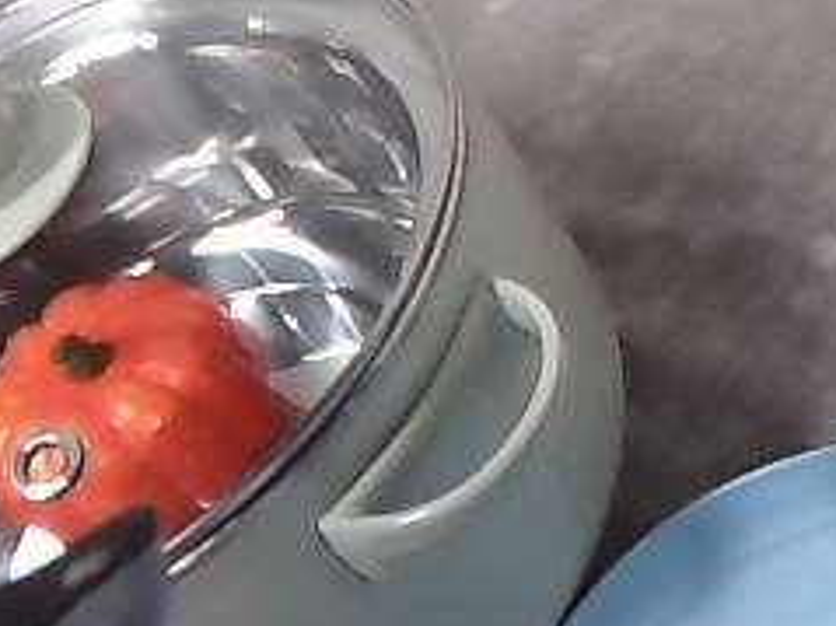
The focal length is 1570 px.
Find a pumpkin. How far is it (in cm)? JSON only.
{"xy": [124, 403], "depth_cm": 41.1}
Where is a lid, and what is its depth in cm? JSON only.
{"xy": [222, 117], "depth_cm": 49.0}
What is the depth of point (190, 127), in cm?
49.3
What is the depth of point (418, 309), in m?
0.356
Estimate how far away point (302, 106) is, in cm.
48.0
